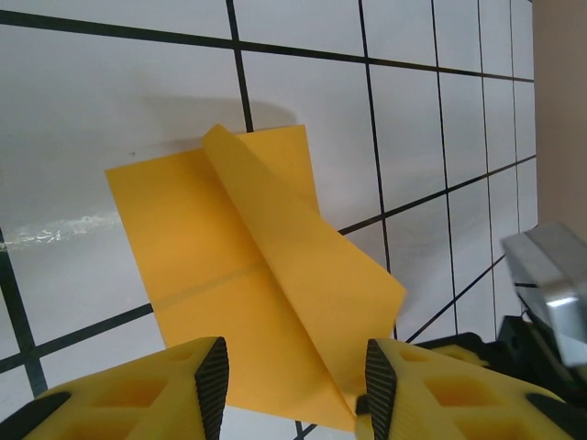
[INFO] the paper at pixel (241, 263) ahead of fingertips along the tool axis: 7.0 centimetres
[INFO] the paper lateral side vs the fingertips: left
